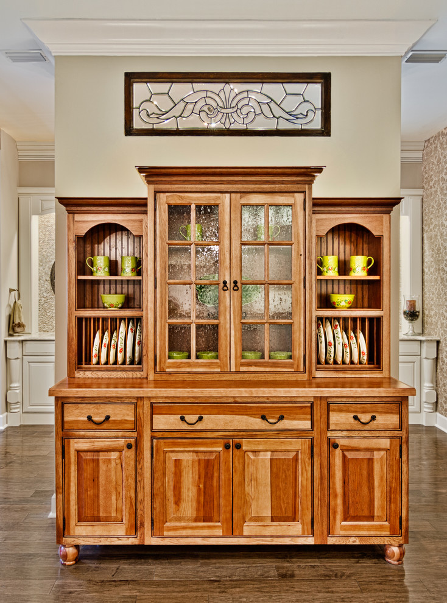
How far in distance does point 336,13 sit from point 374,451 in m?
2.48

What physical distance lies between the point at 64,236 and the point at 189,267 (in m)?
0.98

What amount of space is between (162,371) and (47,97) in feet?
9.06

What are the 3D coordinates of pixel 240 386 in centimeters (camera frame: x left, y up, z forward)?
(-9, -45, 246)

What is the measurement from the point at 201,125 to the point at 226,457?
2.04 meters

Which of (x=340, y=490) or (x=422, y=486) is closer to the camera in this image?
(x=340, y=490)

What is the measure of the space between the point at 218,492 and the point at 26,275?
3.73m

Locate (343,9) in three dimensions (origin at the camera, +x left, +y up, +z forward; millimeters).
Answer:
(-689, 1682, 2689)

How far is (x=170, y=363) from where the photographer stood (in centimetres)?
258

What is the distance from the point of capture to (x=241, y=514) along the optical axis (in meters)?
2.42

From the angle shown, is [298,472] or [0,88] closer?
[298,472]

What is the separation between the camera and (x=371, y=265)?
284 centimetres

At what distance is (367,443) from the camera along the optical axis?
7.98 feet

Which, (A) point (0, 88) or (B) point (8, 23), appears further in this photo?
(A) point (0, 88)

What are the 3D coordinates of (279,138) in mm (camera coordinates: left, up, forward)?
(-359, 1051, 3012)

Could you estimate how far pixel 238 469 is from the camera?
7.94 feet

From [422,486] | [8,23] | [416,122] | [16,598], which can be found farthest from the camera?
[416,122]

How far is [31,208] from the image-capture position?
5.17 metres

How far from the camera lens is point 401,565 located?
7.99 feet

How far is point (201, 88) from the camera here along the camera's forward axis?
3.01 metres

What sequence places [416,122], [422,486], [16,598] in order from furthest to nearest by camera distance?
[416,122] > [422,486] > [16,598]

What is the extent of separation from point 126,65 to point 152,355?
1.87 meters

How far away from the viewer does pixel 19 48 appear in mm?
3096
